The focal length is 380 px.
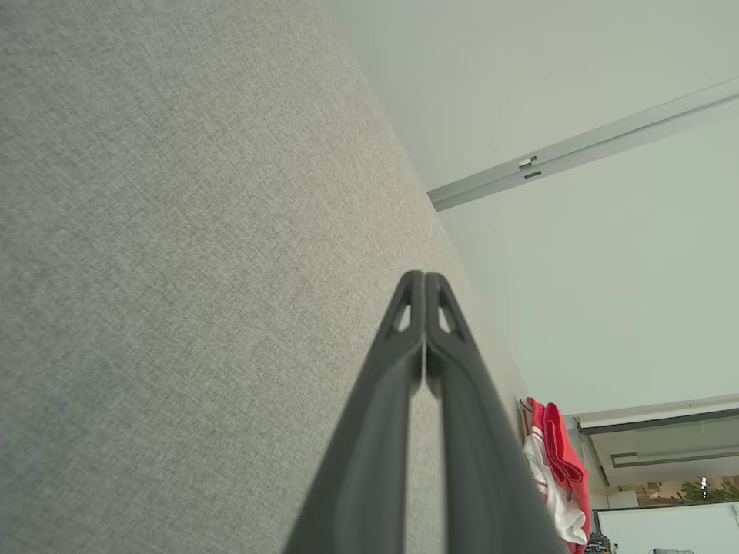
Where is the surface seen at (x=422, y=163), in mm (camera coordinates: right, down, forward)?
(109, -232, 749)

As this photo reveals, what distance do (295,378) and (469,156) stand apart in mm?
644

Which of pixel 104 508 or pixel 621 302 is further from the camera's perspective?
pixel 621 302

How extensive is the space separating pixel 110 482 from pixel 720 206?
0.97 metres

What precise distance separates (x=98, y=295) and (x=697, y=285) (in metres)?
1.07

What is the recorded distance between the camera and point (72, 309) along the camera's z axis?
0.12m

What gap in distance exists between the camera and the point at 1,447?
108 mm

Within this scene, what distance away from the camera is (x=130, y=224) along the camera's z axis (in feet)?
0.47

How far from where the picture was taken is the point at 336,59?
1.002 feet

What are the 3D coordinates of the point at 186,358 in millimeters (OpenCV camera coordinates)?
(-70, 32, 151)

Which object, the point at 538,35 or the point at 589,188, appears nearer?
the point at 538,35

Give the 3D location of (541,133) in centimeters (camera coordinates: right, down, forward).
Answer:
(32.0, -26.8, 65.6)

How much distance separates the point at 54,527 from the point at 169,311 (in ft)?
0.23

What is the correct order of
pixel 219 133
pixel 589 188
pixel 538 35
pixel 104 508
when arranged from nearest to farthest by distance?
pixel 104 508
pixel 219 133
pixel 538 35
pixel 589 188

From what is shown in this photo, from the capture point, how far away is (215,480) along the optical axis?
0.15m

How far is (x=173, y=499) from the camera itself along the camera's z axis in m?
0.14

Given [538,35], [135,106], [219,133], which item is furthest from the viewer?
[538,35]

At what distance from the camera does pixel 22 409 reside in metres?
0.11

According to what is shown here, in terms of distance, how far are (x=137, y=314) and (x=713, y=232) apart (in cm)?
98.4

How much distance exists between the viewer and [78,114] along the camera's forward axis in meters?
0.13

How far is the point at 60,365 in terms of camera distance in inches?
4.76

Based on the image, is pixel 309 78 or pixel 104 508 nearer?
pixel 104 508

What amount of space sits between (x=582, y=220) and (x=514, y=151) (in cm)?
22.4
